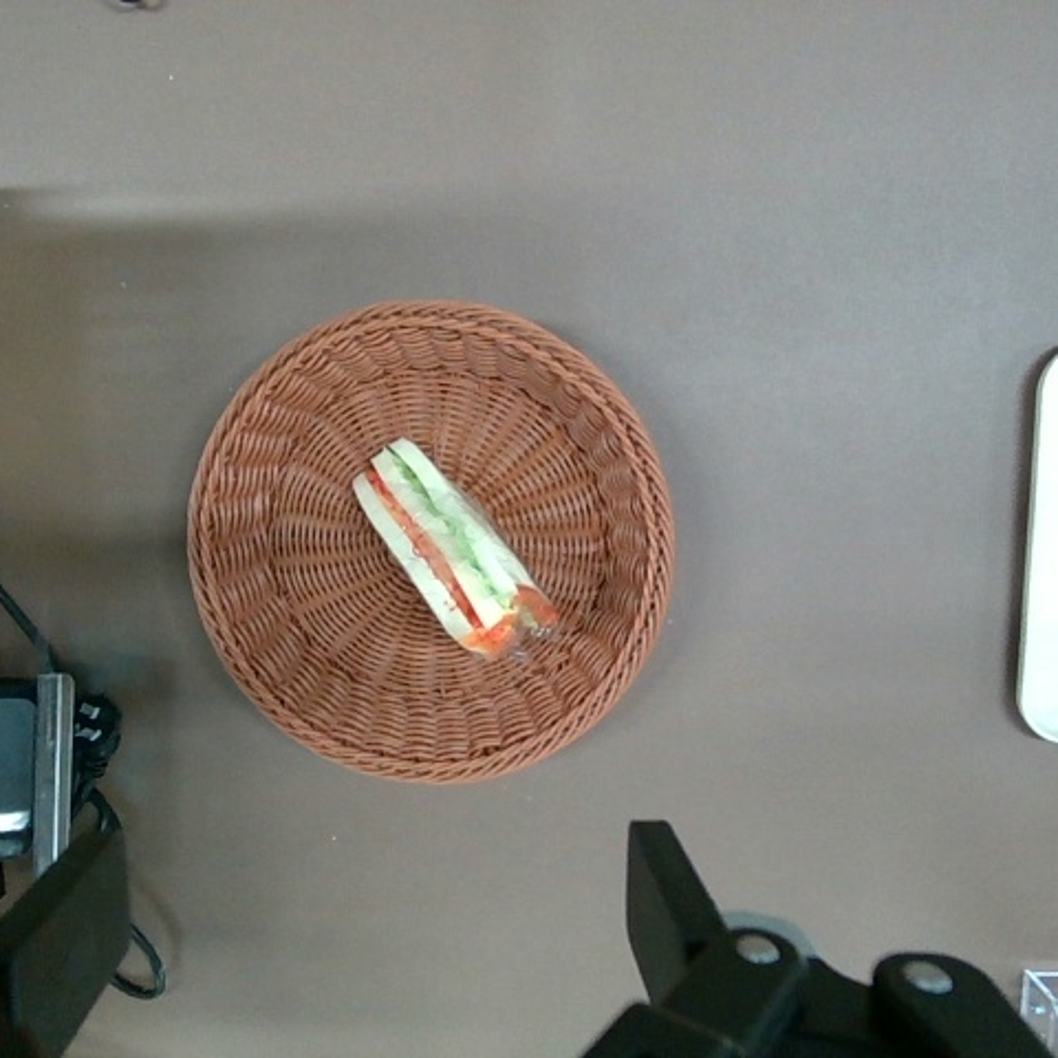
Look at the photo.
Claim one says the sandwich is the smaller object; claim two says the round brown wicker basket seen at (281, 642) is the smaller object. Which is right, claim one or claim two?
Claim one.

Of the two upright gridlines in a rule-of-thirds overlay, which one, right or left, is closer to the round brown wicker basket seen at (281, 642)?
Left.

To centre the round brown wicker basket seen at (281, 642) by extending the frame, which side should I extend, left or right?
Left.

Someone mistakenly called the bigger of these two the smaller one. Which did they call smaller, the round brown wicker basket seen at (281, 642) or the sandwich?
The round brown wicker basket.

